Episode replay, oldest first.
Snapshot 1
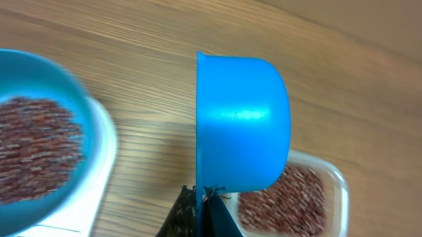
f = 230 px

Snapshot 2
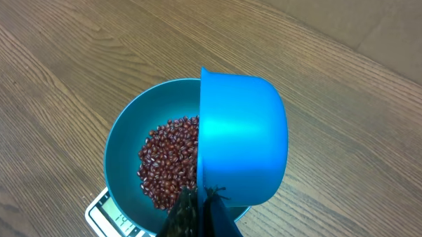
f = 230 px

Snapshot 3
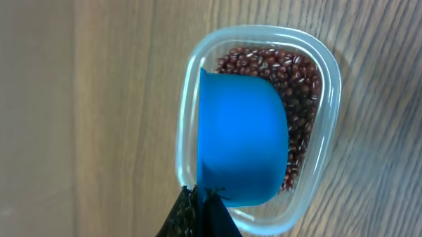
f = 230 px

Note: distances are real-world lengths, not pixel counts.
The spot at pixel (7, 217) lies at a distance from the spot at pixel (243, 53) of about 0.444 meters.
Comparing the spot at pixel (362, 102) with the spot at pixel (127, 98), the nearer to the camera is the spot at pixel (362, 102).
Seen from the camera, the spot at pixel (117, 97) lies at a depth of 0.345 meters.
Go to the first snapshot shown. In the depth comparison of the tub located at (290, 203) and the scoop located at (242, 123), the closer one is the scoop.
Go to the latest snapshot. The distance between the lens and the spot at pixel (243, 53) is 0.198 meters.
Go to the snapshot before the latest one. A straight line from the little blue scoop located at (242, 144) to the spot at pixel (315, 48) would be 0.388 meters long.
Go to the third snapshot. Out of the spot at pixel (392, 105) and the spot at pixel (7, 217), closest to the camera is the spot at pixel (392, 105).
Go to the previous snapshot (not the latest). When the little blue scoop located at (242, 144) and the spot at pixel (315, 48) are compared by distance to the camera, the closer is the little blue scoop located at (242, 144).
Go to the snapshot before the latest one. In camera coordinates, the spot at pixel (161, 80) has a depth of 0.388 meters.
